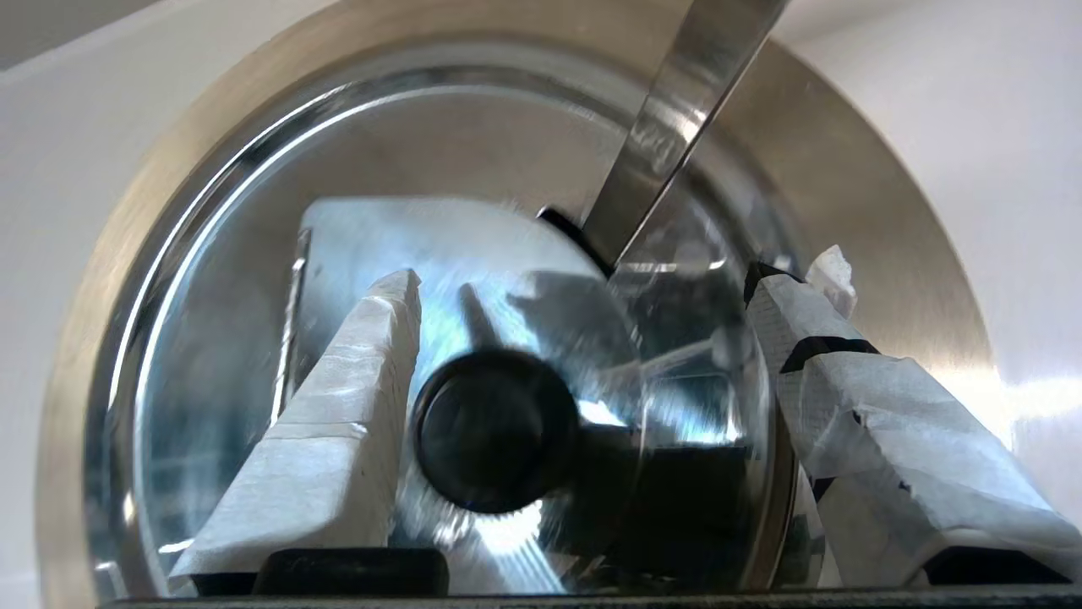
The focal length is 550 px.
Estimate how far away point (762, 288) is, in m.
0.088
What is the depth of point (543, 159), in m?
0.168
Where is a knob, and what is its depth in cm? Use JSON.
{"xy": [495, 432], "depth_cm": 9.8}
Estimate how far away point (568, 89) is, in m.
0.167
